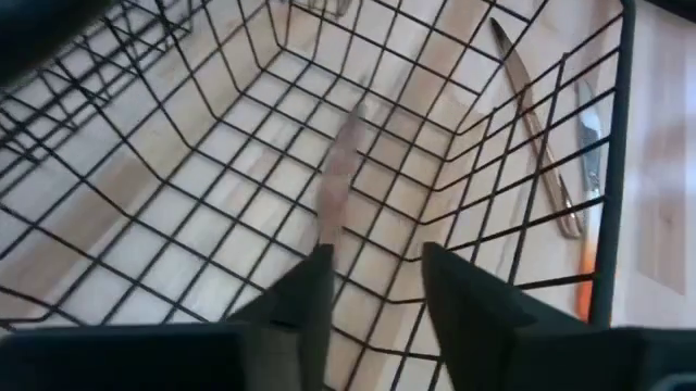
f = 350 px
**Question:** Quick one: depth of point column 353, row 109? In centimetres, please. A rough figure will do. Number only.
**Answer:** 27

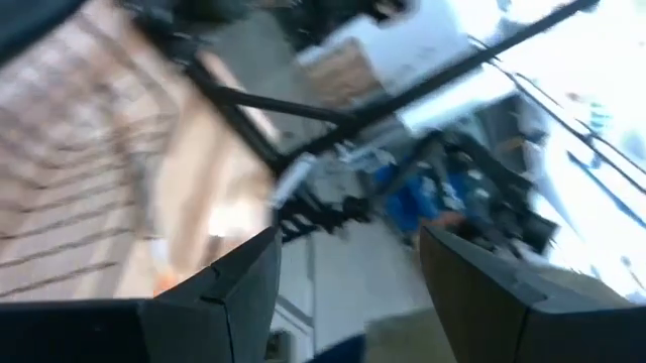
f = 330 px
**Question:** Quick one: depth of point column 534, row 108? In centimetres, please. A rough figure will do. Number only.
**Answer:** 316

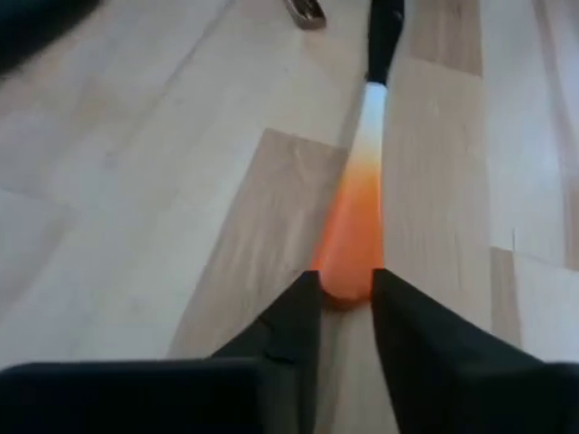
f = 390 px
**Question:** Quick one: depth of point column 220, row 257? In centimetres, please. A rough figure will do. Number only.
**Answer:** 12

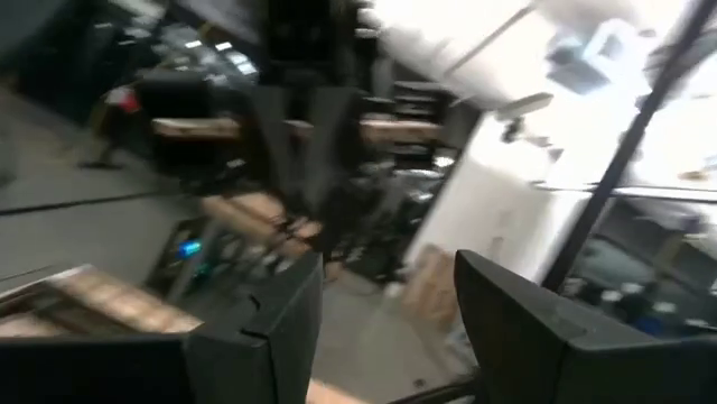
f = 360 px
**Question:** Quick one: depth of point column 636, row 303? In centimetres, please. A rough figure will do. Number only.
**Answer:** 382

